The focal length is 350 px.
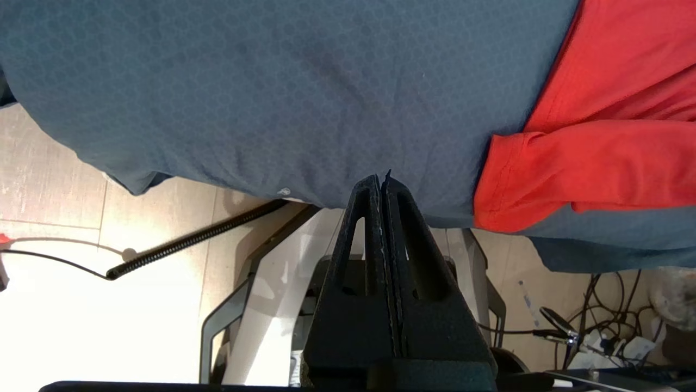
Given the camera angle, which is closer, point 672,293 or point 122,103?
point 122,103

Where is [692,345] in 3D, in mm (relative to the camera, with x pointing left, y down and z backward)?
(-1116, 471, -1128)

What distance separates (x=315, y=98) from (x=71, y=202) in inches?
25.22

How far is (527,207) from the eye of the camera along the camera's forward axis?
0.298m

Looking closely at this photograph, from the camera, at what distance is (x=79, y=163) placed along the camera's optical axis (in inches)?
25.17

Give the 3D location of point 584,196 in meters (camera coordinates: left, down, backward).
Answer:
(-0.193, -0.003, -0.283)

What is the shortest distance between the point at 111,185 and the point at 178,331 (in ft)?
1.069

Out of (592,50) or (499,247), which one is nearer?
(592,50)

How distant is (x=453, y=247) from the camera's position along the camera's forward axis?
0.639 meters

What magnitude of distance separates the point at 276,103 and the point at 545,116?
19.6cm

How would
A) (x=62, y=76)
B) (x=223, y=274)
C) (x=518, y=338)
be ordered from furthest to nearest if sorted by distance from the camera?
(x=518, y=338)
(x=223, y=274)
(x=62, y=76)

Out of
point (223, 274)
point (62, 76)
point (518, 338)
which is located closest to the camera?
point (62, 76)

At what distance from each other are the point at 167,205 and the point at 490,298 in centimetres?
66.5

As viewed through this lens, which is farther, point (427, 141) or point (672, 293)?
point (672, 293)

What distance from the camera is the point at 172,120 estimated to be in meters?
0.226

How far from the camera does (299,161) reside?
0.875ft

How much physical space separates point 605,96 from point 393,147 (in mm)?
170

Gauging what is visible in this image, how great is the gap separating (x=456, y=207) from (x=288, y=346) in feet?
1.237

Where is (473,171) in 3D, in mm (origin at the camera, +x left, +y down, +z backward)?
(-101, -23, -282)

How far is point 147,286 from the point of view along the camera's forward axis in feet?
2.329

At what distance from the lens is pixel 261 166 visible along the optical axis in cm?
27.3

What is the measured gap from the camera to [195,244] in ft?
2.381

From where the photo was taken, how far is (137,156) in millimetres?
254
